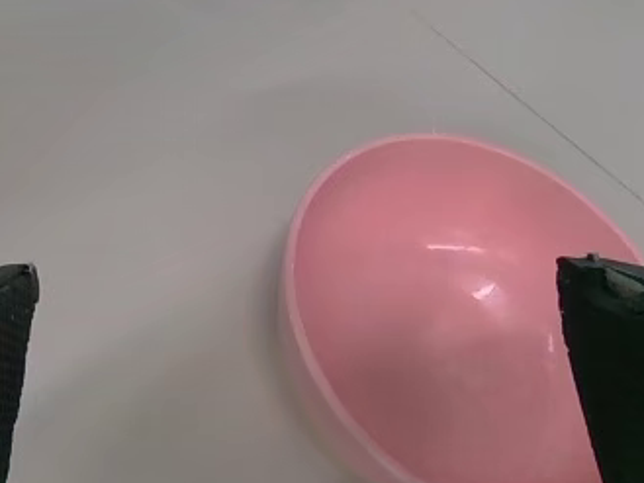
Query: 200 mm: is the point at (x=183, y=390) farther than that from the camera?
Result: yes
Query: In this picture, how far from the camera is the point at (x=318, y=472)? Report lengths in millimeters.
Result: 257 mm
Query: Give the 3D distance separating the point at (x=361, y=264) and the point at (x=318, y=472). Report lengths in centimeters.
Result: 7.6 cm
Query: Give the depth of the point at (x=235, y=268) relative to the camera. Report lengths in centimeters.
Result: 28.5 cm
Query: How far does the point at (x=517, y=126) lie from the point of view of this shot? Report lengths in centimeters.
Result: 39.0 cm
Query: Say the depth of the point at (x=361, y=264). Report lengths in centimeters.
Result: 29.1 cm
